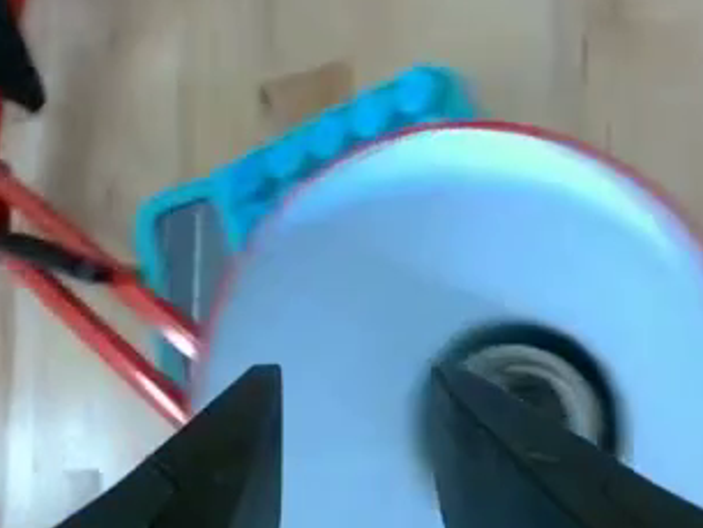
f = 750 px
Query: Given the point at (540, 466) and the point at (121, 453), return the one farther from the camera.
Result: The point at (121, 453), it's more distant.
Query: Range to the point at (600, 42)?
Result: Maybe 290 mm.
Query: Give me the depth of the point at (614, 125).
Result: Maybe 281 mm.
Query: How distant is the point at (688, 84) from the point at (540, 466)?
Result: Best guess: 239 mm.
